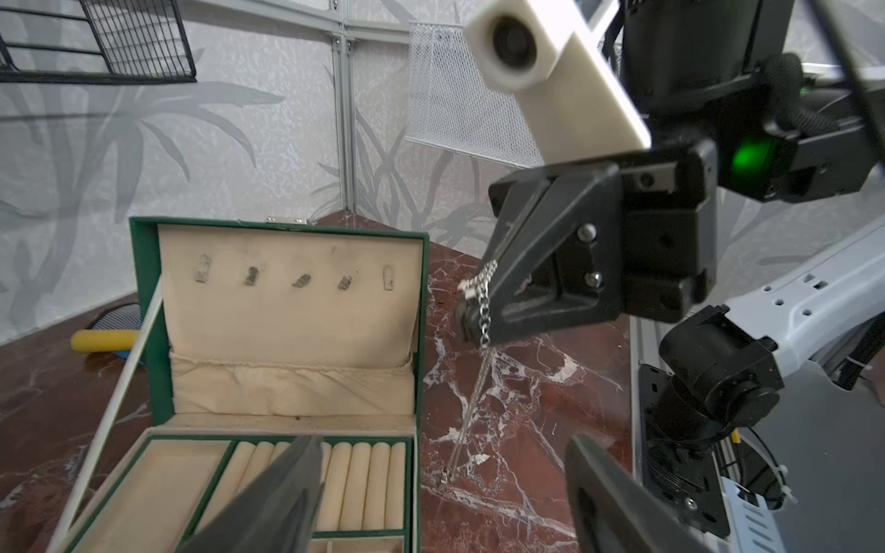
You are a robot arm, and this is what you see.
(1) Which way is the white strap near x=120, y=383 from the fingertips, left or right, and how far?
Solution: left 238 millimetres
(2) What forward distance along the tool axis separates the fingertips from the white strap near x=120, y=383?
Solution: 109 millimetres
